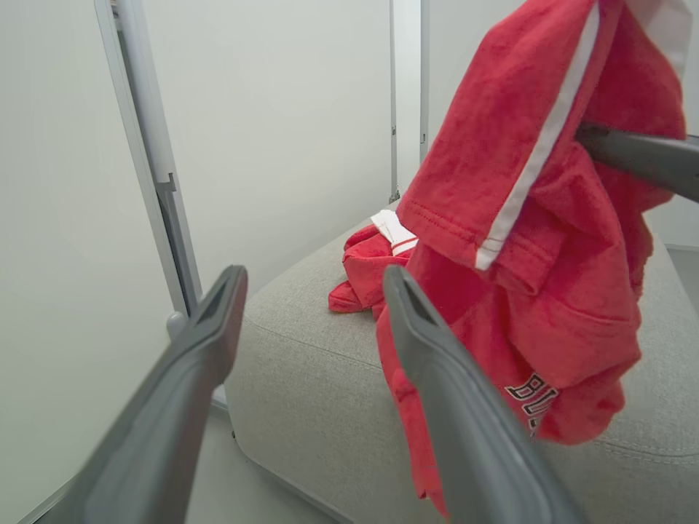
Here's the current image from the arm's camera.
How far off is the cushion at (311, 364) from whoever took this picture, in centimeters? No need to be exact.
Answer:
41 centimeters
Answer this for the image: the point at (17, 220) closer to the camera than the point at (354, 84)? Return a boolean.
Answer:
true
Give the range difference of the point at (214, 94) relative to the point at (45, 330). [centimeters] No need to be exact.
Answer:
19 centimeters
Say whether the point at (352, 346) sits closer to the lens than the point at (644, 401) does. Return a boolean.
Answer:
false
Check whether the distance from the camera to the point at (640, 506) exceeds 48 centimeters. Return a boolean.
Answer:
false
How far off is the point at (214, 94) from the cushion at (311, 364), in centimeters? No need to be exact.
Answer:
56 centimeters
